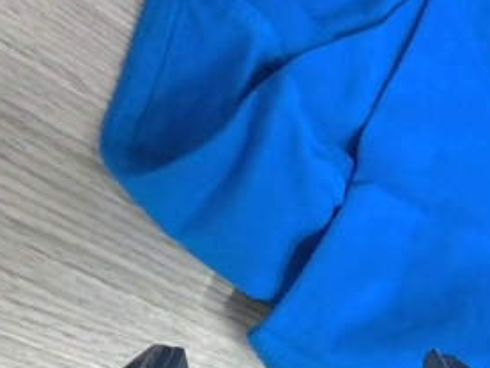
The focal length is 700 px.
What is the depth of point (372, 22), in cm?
23.6
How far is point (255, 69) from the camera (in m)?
0.22
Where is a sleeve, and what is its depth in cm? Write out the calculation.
Pixel: (213, 140)
Opposite edges: (131, 50), (326, 222)
Span in the image = √((326 − 131)² + (222 − 50)²) = 260 px
True span ≈ 8.0 cm
Depth = focal length × true span / span in the image = 700 × 8.0 / 260 = 21.5 cm
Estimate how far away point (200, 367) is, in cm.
24.2
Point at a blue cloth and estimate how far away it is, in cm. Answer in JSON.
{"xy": [460, 153], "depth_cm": 26.0}
